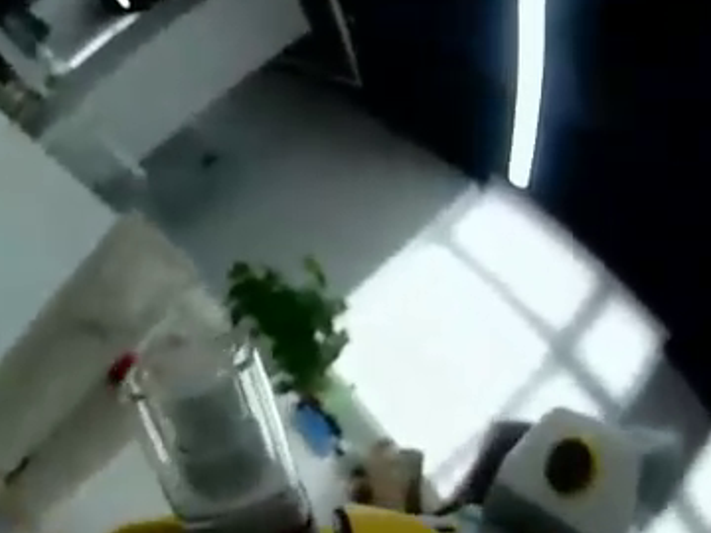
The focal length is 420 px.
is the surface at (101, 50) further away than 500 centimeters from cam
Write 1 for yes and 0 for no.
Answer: 0
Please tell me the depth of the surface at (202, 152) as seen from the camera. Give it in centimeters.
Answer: Roughly 344.1 centimeters.
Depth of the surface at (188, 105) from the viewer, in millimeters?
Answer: Depth: 2803 millimeters.
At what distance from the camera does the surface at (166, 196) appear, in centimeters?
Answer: Its depth is about 328.0 centimeters.
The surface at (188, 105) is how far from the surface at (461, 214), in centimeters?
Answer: Around 211.4 centimeters, point to point.
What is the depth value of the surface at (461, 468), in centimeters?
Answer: Around 216.1 centimeters.
